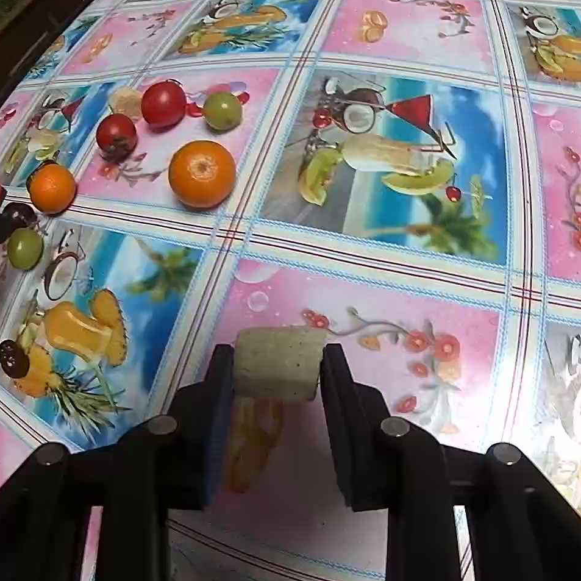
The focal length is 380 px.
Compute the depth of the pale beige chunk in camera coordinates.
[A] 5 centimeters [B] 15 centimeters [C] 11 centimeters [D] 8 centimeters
C
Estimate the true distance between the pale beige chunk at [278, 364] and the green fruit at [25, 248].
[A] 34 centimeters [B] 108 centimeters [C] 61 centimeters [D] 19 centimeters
D
